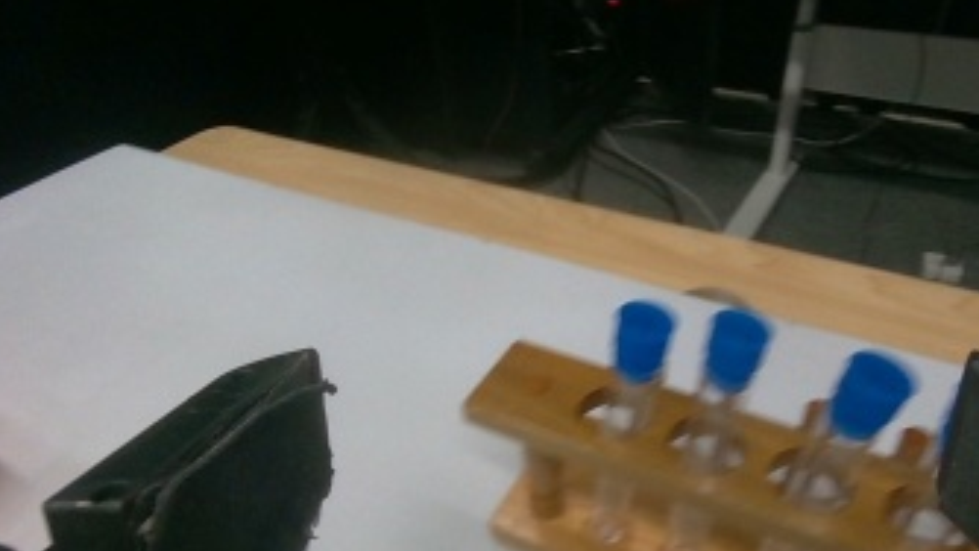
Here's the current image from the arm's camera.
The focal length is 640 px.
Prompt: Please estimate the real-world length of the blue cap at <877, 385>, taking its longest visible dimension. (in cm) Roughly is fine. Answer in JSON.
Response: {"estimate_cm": 2}

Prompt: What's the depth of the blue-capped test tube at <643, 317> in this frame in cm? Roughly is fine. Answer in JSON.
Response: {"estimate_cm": 17}

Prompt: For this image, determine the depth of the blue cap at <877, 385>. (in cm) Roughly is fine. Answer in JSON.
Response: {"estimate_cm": 15}

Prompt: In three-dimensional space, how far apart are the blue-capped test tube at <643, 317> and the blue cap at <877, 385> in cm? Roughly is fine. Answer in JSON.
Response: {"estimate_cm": 6}

